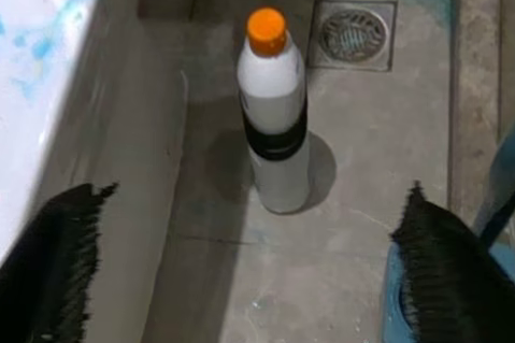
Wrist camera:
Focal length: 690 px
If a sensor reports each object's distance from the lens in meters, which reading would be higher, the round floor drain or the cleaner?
the round floor drain
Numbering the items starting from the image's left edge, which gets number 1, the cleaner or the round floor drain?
the cleaner
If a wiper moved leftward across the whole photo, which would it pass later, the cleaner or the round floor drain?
the cleaner
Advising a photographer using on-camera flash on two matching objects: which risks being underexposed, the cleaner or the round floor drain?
the round floor drain
